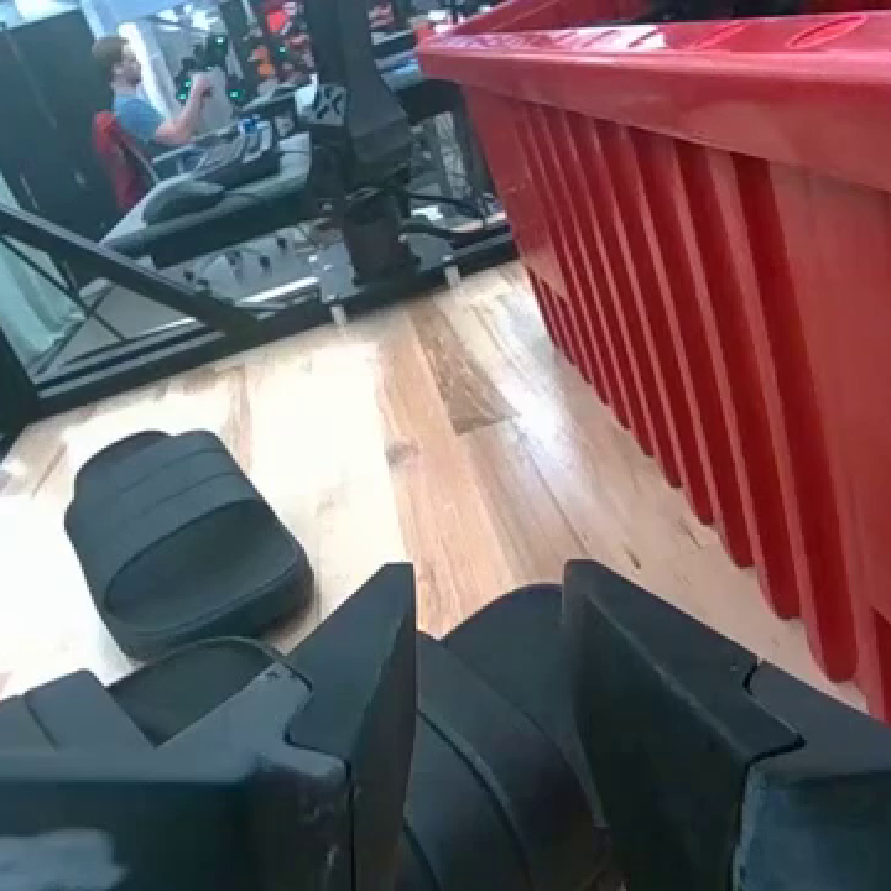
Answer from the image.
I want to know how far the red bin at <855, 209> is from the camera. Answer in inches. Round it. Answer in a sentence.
The camera sees the red bin at <855, 209> at a depth of 5 in.
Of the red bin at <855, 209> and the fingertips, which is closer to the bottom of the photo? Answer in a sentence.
The fingertips are closer to the bottom edge than the red bin at <855, 209>.
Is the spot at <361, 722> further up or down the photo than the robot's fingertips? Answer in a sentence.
In the photo, the spot at <361, 722> appears further down.
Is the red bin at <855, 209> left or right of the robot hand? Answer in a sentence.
Horizontally, the red bin at <855, 209> is offset from the gripper to the right.
